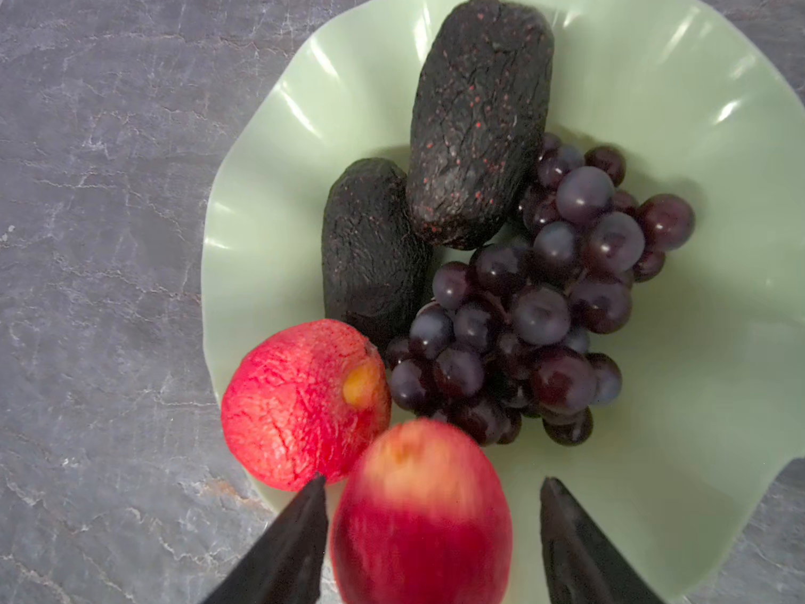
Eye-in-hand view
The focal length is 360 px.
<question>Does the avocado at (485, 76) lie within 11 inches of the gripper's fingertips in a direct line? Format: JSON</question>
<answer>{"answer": true}</answer>
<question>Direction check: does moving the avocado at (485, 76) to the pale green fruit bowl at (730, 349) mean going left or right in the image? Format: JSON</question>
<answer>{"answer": "right"}</answer>
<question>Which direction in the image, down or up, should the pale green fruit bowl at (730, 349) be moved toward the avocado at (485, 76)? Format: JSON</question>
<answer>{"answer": "up"}</answer>
